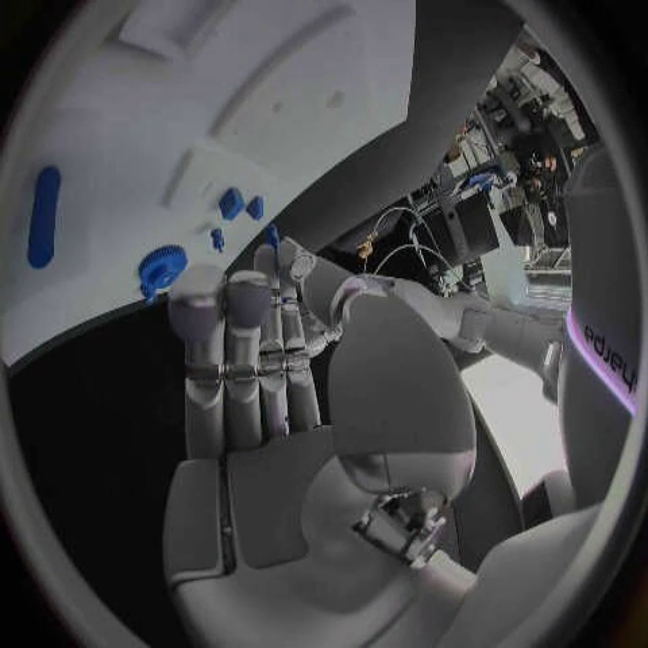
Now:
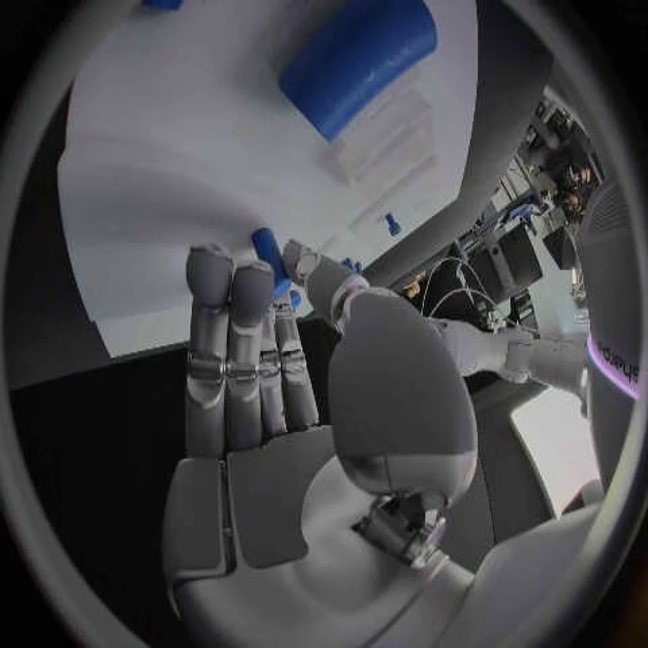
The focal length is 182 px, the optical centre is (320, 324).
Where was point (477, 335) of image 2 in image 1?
[430, 299]
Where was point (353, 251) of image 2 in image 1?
[241, 180]
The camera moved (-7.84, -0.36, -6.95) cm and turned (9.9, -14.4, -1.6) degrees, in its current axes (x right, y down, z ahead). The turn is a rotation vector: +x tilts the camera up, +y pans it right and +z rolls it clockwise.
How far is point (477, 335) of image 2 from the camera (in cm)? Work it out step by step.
Match in image 1: (430, 299)
Lens distortion: too large to triangulate
Depth by eye ≈ 33.1 cm
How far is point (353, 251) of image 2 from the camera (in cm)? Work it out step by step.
Match in image 1: (241, 180)
Lens distortion: too large to triangulate
Depth by eye ≈ 24.4 cm
